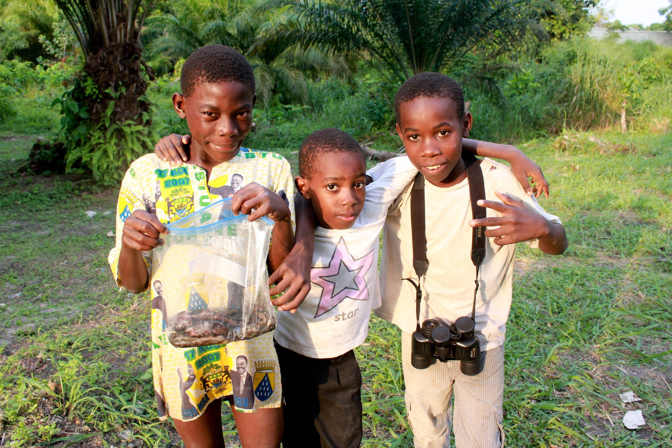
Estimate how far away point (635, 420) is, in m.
2.22
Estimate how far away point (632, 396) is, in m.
2.38
